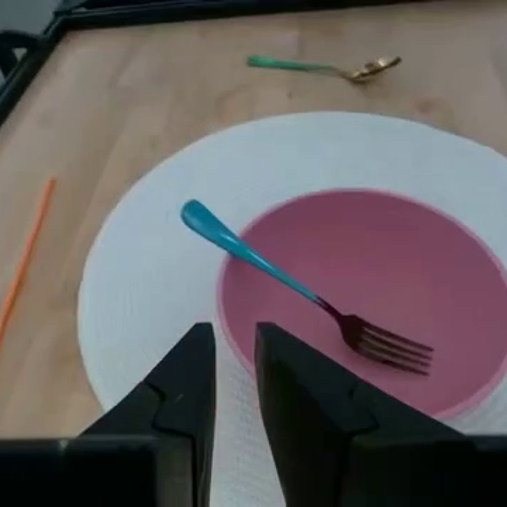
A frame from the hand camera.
How far does the blue handle at (199, 217) sit to either side of the jaws? A rough figure will do.
=> left by 5 millimeters
please estimate depth for the blue handle at (199, 217)
A rough figure will do.
=> 261 millimeters
